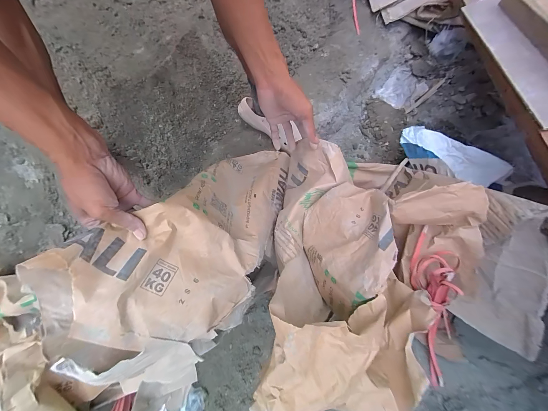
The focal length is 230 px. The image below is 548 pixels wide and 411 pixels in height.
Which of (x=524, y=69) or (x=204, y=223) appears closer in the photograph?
(x=204, y=223)

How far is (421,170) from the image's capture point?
23.98 inches

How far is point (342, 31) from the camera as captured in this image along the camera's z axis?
921 millimetres

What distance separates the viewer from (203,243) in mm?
371

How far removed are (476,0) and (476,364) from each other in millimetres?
940

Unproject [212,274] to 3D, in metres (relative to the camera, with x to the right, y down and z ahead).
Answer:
(-0.097, 0.109, 0.367)

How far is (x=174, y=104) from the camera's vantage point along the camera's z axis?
736 mm

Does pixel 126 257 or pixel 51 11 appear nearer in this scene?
pixel 126 257

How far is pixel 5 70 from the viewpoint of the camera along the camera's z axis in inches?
9.36

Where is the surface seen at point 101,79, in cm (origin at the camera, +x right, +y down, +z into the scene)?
(-54.8, -40.0, 73.4)

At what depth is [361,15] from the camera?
3.016 ft

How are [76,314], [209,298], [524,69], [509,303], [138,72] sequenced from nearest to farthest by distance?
[76,314] < [209,298] < [509,303] < [524,69] < [138,72]

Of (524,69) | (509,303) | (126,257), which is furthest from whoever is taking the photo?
(524,69)

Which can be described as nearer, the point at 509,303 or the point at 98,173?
the point at 98,173

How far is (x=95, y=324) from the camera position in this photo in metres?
0.278

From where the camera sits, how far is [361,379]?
353 millimetres

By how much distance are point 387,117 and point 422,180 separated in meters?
0.375

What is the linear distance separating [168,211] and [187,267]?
89 mm

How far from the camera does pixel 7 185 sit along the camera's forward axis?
0.778 m

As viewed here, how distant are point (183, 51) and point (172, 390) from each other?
0.877m

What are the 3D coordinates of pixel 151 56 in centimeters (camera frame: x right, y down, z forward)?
(-39.8, -48.5, 75.1)

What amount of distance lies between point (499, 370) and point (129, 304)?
28.72 inches

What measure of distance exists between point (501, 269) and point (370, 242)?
0.249 metres
